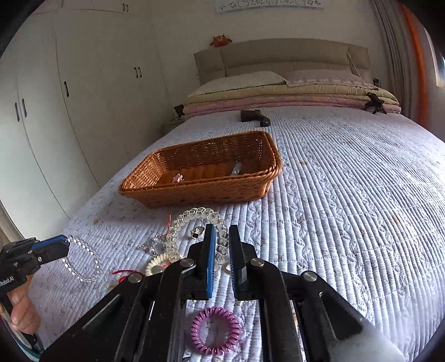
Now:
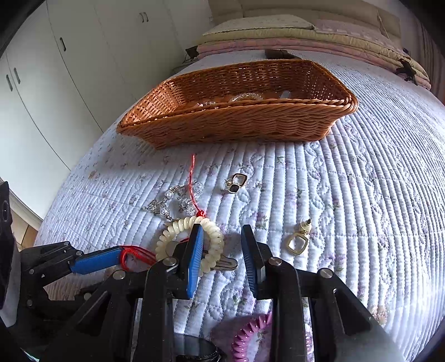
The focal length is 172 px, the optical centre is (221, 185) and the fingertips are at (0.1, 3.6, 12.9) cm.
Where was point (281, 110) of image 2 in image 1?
[223, 184]
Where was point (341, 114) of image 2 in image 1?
[266, 180]
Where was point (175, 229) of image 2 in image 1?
[158, 260]
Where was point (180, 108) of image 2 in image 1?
[163, 179]
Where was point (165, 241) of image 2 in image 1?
[151, 267]
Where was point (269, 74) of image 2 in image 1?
[231, 147]
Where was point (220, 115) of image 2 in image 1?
[186, 189]
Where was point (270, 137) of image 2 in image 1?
[223, 200]
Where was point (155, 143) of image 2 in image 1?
[145, 204]
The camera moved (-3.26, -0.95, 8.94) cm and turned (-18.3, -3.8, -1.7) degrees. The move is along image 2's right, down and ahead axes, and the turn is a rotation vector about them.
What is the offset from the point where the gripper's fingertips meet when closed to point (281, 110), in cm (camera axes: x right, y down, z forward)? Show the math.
In image 1: (223, 184)
Lens distortion: too large to triangulate
Estimated depth ≈ 12.6 cm
Right of the camera ≈ 5.0 cm
Down from the camera ≈ -6.2 cm
Offset = (right, down, depth) - fingertips = (5.0, -6.2, 12.6) - (0.1, 3.6, 12.9) = (4.9, -9.8, -0.3) cm
Between the fingers? no
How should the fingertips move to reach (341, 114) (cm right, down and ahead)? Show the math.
In image 1: (266, 180)
Lens distortion: too large to triangulate
Estimated depth ≈ 11.1 cm
Right of the camera ≈ 10.3 cm
Down from the camera ≈ -6.1 cm
Offset = (right, down, depth) - fingertips = (10.3, -6.1, 11.1) - (0.1, 3.6, 12.9) = (10.2, -9.7, -1.8) cm
Between the fingers? no
